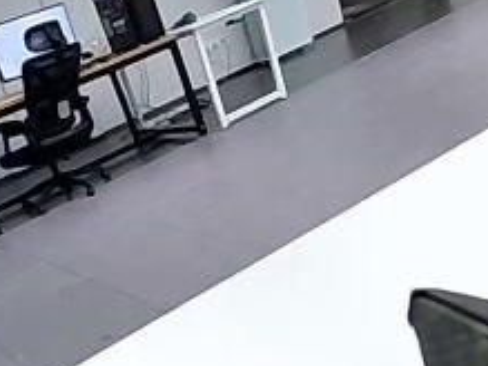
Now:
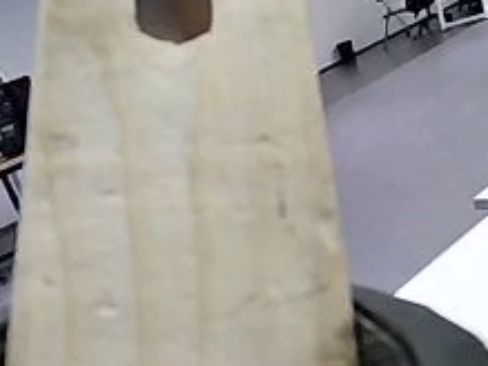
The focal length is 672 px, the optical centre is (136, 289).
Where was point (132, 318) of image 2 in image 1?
moved
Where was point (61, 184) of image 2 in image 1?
moved
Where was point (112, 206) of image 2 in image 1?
moved
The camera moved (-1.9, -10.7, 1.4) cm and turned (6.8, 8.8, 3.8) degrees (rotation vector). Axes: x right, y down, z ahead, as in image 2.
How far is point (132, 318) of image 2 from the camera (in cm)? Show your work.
Match in image 1: it moved, so can't triangulate
Depth by eye ≈ 7.7 cm
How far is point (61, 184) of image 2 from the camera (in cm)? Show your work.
Match in image 1: it moved, so can't triangulate
Depth by eye ≈ 8.2 cm
